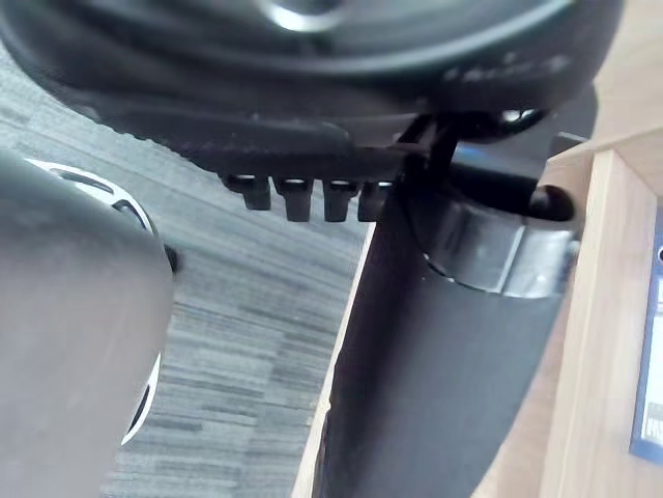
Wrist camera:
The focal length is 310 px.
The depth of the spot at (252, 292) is 602 mm.
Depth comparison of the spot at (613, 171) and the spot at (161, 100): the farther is the spot at (613, 171).
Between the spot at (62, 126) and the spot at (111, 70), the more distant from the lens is the spot at (62, 126).
